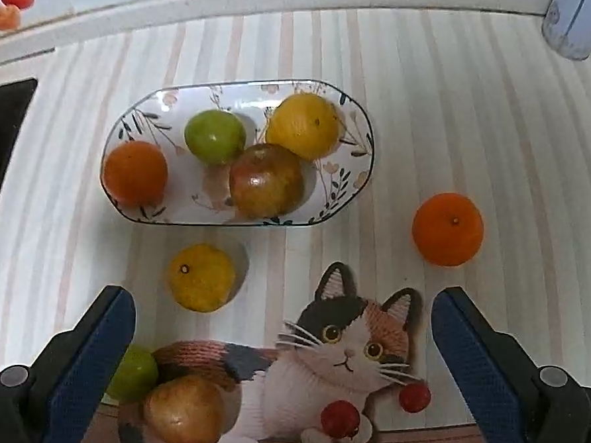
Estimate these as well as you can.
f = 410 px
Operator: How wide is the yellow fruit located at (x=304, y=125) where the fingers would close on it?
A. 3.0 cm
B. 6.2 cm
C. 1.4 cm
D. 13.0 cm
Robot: B
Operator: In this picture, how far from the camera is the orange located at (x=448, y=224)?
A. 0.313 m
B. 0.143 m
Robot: A
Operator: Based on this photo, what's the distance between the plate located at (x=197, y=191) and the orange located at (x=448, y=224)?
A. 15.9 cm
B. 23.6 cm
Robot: B
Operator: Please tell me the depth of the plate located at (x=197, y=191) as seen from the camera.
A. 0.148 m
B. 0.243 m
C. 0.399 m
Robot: C
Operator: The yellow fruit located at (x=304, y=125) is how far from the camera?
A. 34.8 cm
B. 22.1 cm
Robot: A
